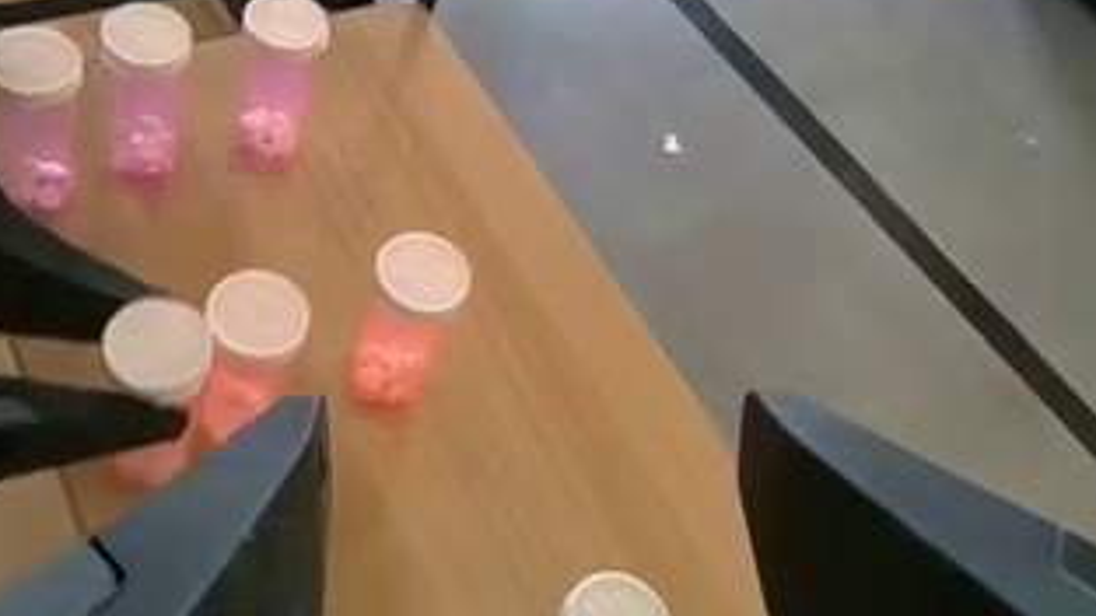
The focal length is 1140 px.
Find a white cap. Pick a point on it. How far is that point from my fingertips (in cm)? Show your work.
Where the fingertips would meet: pixel (555, 437), depth ≈ 10.9 cm
White cap: pixel (148, 33), depth ≈ 33.9 cm
Forward = object depth − fingertip depth = 33.9 − 10.9 = 23.0 cm
Right of the fingertips ≈ -9.9 cm
Down from the fingertips ≈ -8.1 cm
Straight-line distance = √(forward² + right² + down²) = √(23.0² + (-9.9)² + (-8.1)²) = 26.3 cm
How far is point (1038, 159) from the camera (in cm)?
213.0
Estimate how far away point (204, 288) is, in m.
0.359
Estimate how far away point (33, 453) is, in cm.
24.3
